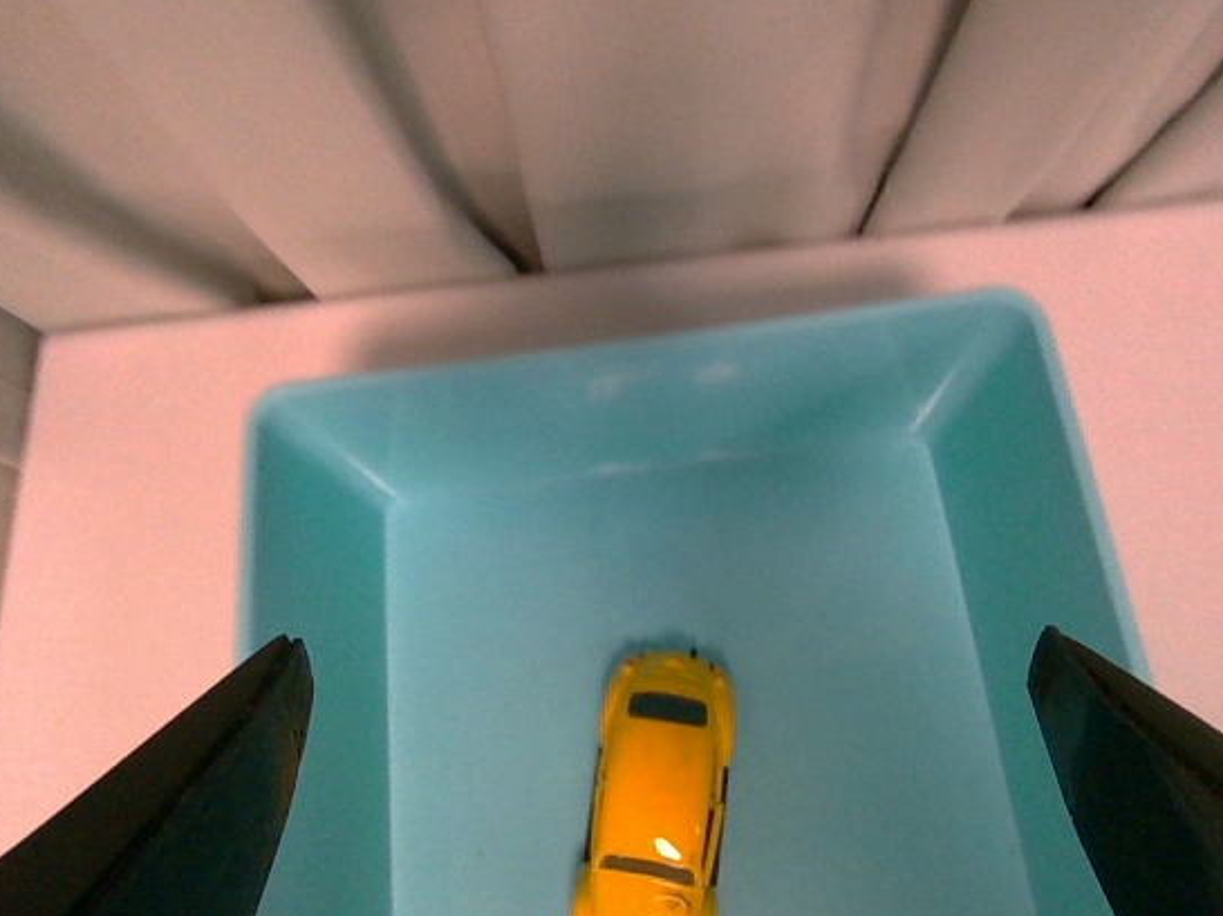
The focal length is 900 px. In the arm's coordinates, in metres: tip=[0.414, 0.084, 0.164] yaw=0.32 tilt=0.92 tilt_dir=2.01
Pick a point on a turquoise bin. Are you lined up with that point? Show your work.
Turquoise bin: at (841, 505)
Spot straight below the gripper: (679, 762)
Gap right in the image ≈ 0.066 m
Gap up in the image ≈ 0.101 m
Image right, in the arm's axes = (cos(yaw), sin(yaw)) = (cos(0.32), sin(0.32)) = (0.949, 0.315)
Image up, in the arm's axes = (-sin(yaw), cos(yaw)) = (-0.315, 0.949)
Move = gap right · image right + gap up · image up = 0.066 · (0.949, 0.315) + 0.101 · (-0.315, 0.949) = (0.031, 0.117) m
Target = tip + move = (0.414, 0.084) + (0.031, 0.117) = (0.445, 0.201) m
Distance to move = √(0.031² + 0.117²) = 0.121 m
Lined up (within 0.02 m)? 0.121 ≥ 0.02, so no
